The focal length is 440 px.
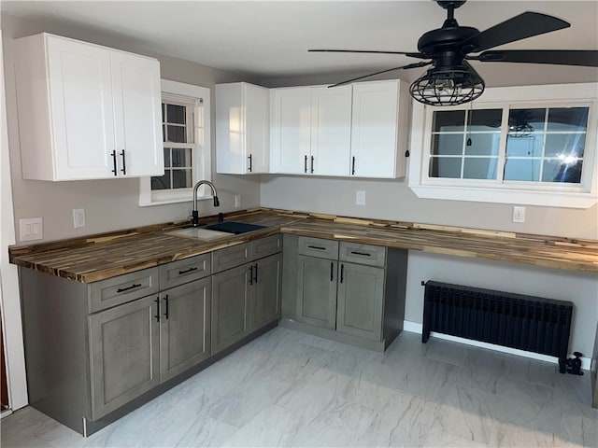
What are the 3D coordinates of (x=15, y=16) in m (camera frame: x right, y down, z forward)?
(-1.53, -1.12, 2.38)

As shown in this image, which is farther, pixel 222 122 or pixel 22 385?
pixel 222 122

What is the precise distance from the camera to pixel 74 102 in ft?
7.81

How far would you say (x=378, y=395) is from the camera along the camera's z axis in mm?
2850

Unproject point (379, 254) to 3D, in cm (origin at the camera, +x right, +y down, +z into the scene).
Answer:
(61, 23, 331)

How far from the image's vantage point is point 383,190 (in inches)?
151

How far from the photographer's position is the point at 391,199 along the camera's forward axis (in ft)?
12.5

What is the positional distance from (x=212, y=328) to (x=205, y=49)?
1937mm

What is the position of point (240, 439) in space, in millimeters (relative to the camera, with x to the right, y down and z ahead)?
(-315, 1162, 2381)

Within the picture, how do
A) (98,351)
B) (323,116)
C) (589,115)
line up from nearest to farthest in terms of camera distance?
(98,351)
(589,115)
(323,116)

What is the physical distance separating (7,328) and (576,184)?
150 inches

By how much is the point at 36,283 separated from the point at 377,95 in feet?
8.70

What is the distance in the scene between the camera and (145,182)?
3.20 meters

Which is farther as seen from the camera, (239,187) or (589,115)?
(239,187)

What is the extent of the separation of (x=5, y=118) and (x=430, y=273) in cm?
316

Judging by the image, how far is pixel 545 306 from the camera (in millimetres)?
3186

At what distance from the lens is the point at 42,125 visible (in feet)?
7.66

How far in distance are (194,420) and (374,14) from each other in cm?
242

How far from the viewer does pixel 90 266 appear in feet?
7.67

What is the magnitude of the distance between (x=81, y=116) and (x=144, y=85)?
18.5 inches

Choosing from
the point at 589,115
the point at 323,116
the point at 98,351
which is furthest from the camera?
the point at 323,116

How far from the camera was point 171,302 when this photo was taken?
2691 millimetres

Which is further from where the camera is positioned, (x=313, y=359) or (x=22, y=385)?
(x=313, y=359)
